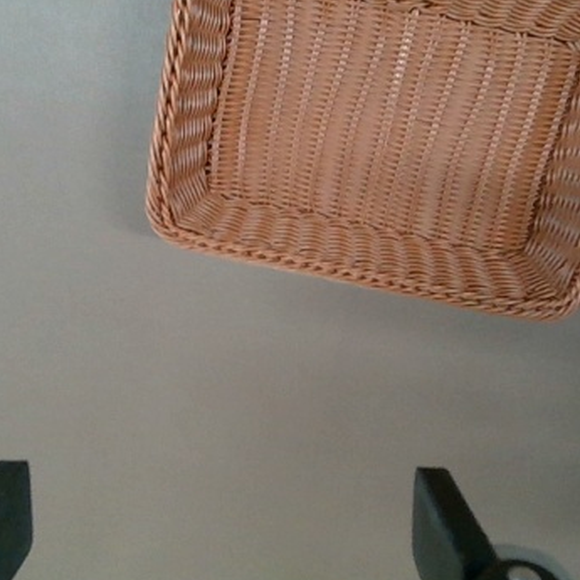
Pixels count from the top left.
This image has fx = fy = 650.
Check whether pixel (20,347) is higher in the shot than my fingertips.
yes

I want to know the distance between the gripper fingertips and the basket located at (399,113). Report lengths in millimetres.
416 mm

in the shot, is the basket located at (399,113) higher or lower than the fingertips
higher

